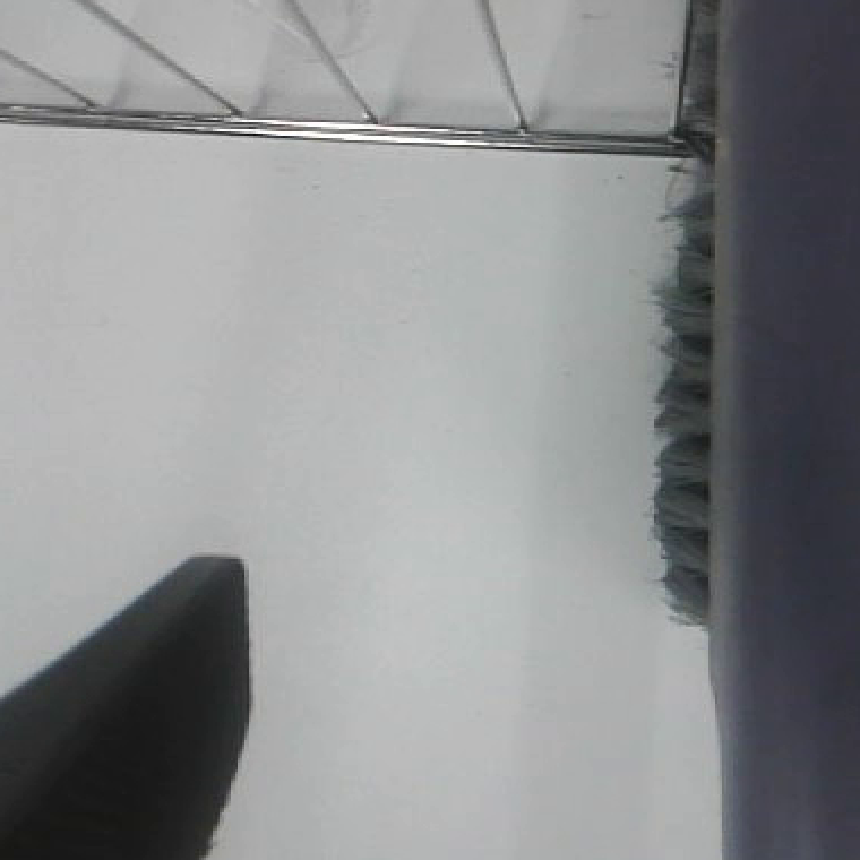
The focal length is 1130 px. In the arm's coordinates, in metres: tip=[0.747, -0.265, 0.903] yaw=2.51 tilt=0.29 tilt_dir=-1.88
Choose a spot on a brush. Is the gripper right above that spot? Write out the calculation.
Brush: at (806, 381)
Spot straight below the gripper: (606, 391)
Gap right in the image ≈ 0.038 m
Gap up in the image ≈ 0.018 m
Image right, in the arm's axes = (cos(yaw), sin(yaw)) = (cos(2.51), sin(2.51)) = (-0.807, 0.590)
Image up, in the arm's axes = (-sin(yaw), cos(yaw)) = (-0.590, -0.807)
Move = gap right · image right + gap up · image up = 0.038 · (-0.807, 0.590) + 0.018 · (-0.590, -0.807) = (-0.041, 0.008) m
New position = tip + move = (0.747, -0.265) + (-0.041, 0.008) = (0.706, -0.257) m
Length of the move = √((-0.041)² + 0.008²) = 0.042 m
Lined up (within 0.02 m)? 0.042 ≥ 0.02, so no
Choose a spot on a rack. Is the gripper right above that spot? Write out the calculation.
Rack: at (265, 39)
Spot straight below the gripper: (606, 391)
Gap right in the image ≈ -0.097 m
Gap up in the image ≈ 0.096 m
Image right, in the arm's axes = (cos(yaw), sin(yaw)) = (cos(2.51), sin(2.51)) = (-0.807, 0.590)
Image up, in the arm's axes = (-sin(yaw), cos(yaw)) = (-0.590, -0.807)
Move = gap right · image right + gap up · image up = -0.097 · (-0.807, 0.590) + 0.096 · (-0.590, -0.807) = (0.022, -0.135) m
New position = tip + move = (0.747, -0.265) + (0.022, -0.135) = (0.769, -0.400) m
Length of the move = √(0.022² + (-0.135)²) = 0.137 m
Lined up (within 0.02 m)? 0.137 ≥ 0.02, so no
